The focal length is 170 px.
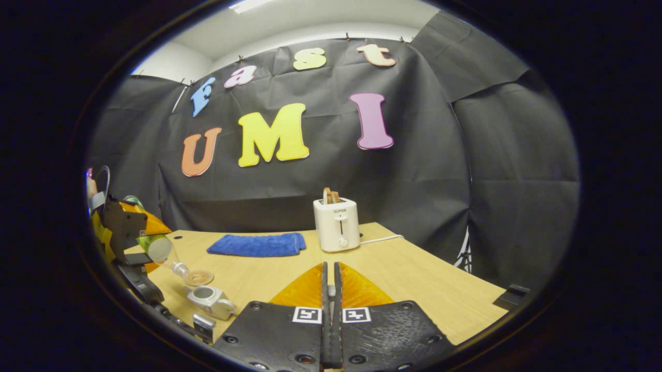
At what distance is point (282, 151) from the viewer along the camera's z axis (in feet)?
2.377

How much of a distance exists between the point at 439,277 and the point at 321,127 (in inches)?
29.55

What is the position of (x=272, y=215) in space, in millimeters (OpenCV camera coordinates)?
(-263, 74, 774)

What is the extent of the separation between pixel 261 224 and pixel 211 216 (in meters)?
0.307

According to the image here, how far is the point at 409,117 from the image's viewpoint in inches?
24.93

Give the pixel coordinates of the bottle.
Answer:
(160, 248)

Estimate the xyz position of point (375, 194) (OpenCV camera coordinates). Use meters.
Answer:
(0.208, -0.040, 0.742)

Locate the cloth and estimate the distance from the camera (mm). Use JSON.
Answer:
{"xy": [256, 243], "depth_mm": 602}

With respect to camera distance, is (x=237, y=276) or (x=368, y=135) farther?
(x=368, y=135)

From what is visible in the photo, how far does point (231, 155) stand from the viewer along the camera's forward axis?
2.400 feet

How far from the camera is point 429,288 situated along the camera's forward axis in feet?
0.848

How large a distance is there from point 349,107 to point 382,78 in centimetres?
28.6

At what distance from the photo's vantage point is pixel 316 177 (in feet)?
2.394

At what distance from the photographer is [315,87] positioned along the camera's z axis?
0.676 meters

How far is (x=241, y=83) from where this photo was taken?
2.217 feet

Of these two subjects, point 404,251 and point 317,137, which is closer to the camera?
point 404,251

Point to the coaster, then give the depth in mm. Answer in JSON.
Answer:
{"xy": [199, 277], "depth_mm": 318}

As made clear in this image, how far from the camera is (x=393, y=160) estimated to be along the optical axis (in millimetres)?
691

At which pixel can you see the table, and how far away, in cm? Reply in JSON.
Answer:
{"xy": [414, 278], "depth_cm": 31.0}

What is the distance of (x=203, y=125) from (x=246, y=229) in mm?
743

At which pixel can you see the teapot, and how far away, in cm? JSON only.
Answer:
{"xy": [209, 300], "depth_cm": 16.7}

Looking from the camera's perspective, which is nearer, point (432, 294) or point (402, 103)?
point (432, 294)
